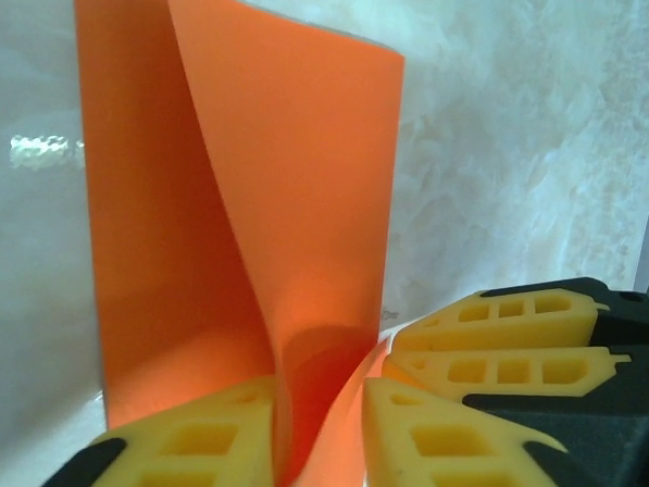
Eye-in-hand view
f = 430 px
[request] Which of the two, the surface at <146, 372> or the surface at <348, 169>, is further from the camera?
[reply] the surface at <348, 169>
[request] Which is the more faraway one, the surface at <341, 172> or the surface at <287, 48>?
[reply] the surface at <341, 172>
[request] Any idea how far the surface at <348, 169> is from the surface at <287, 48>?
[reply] about 0.039 m
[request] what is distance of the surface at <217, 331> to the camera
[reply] about 0.111 m
